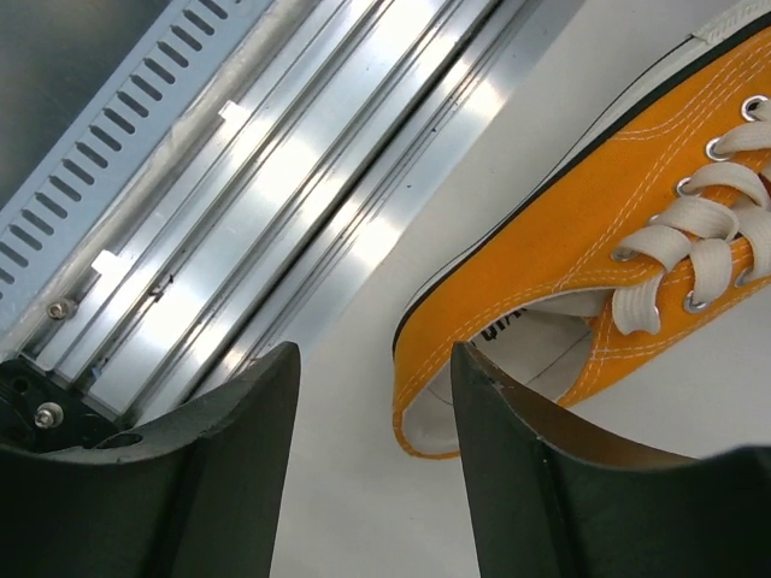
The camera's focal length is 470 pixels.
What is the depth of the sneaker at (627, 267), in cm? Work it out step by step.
Real size ~ 7.5 cm
Opposite edges: (545, 182), (691, 333)
Size in the image = sqrt((691 - 545)**2 + (333 - 182)**2) = 210 px
Distance from the camera = focal length * real size / size in the image = 470 * 7.5 / 210 = 16.8 cm
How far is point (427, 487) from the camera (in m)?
0.27
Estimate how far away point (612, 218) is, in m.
0.17
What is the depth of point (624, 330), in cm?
15.8
